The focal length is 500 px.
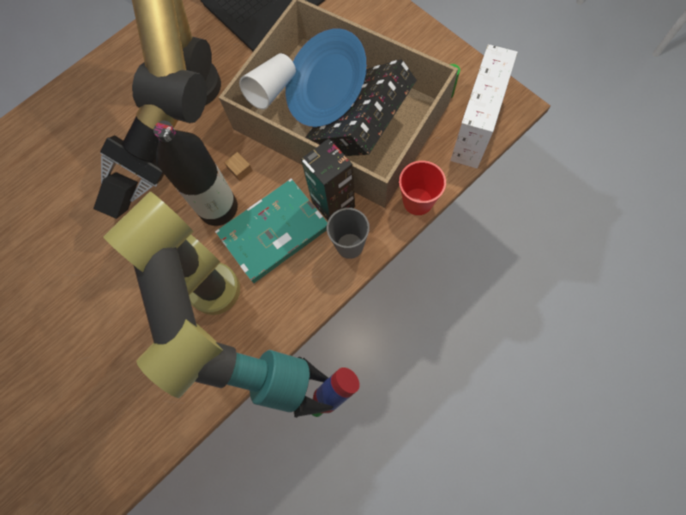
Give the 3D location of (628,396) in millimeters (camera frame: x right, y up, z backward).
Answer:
(923, -451, -1631)

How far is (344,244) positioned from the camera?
1.057 meters

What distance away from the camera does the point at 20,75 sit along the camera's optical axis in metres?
2.148

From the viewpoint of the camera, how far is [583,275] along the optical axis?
1761mm

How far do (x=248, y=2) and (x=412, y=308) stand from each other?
1066 millimetres

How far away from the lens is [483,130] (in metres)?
0.966

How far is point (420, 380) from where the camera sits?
1678 mm

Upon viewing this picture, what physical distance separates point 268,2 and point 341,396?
3.251ft

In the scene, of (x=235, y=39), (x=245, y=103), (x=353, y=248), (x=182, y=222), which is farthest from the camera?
(x=235, y=39)

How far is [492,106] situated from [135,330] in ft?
2.753

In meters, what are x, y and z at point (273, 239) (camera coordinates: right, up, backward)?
(-0.143, 0.038, -1.045)

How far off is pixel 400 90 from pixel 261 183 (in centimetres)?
35.8

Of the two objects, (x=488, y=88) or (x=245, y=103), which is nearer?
(x=488, y=88)

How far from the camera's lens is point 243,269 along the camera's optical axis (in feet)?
3.374

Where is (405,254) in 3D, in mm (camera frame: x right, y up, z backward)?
(224, 11, -1817)

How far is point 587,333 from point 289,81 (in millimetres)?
1284

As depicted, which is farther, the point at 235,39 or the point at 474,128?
the point at 235,39

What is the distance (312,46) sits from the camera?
109.1 centimetres

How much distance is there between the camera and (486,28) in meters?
2.106

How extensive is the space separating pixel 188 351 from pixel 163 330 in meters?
0.044

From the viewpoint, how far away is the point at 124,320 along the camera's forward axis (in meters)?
1.033

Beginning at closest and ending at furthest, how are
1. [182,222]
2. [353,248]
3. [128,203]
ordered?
[182,222], [353,248], [128,203]

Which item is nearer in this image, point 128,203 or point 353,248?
point 353,248
